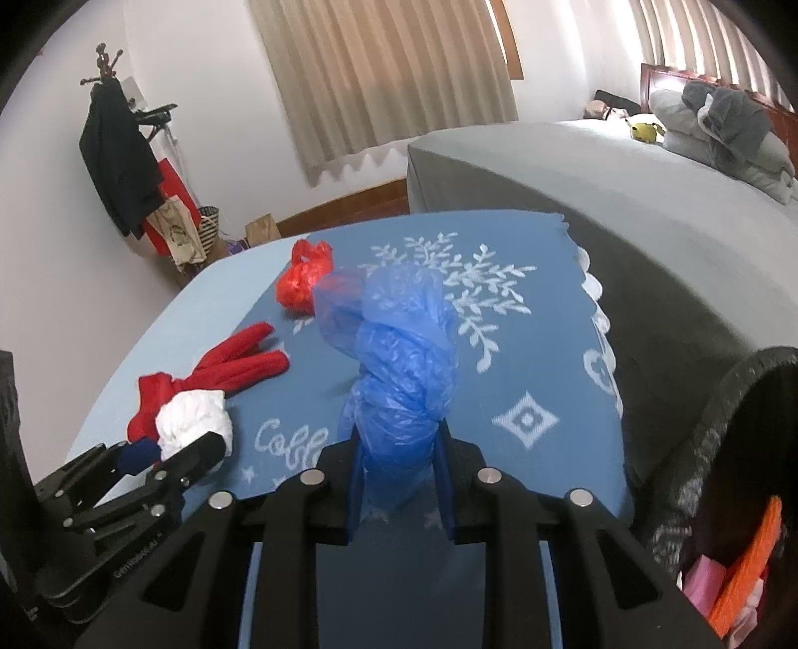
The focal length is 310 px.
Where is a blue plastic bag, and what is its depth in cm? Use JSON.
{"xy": [392, 318], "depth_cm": 10.4}
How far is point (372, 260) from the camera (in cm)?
30.4
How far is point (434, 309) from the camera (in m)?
0.109
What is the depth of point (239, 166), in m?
1.595
